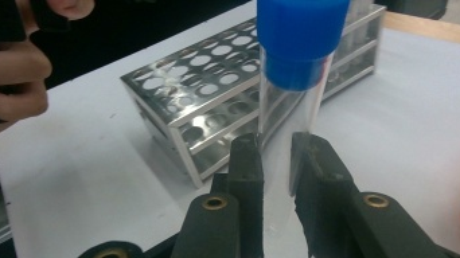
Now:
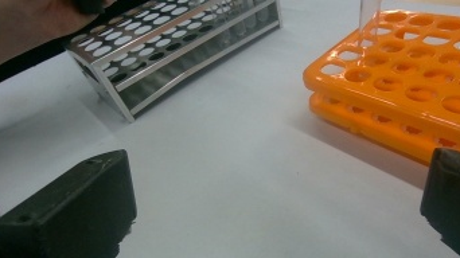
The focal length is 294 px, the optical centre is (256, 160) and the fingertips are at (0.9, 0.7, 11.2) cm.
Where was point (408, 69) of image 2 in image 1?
out of view
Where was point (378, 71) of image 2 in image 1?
out of view
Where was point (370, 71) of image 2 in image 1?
out of view
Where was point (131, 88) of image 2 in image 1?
[205, 149]
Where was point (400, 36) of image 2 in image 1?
out of view
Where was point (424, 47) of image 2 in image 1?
out of view
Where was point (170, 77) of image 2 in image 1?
[244, 134]
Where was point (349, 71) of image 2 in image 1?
out of view
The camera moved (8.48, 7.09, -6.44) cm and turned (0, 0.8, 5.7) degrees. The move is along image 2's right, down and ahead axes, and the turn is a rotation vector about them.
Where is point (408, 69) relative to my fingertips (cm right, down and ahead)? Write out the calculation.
In image 1: out of view, so can't triangulate
Depth ~ 20.6 cm
Right of the camera ~ 10.8 cm
Down from the camera ~ -6.5 cm
From the fingertips = (right, down, depth) - fingertips = (10.8, -6.5, 20.6) - (0.9, 0.7, 11.2) = (9.9, -7.2, 9.4) cm
Would the fingertips close on that exact spot? no
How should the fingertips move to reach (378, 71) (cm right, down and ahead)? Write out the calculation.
In image 1: out of view, so can't triangulate
Depth ~ 20.6 cm
Right of the camera = (x - centre x) * depth / focal length = (378 - 256) * 20.6 / 294 = 8.5 cm
Down from the camera = (y - centre y) * depth / focal length = (71 - 160) * 20.6 / 294 = -6.2 cm
From the fingertips = (right, down, depth) - fingertips = (8.5, -6.2, 20.6) - (0.9, 0.7, 11.2) = (7.6, -6.9, 9.4) cm
Would the fingertips close on that exact spot? no
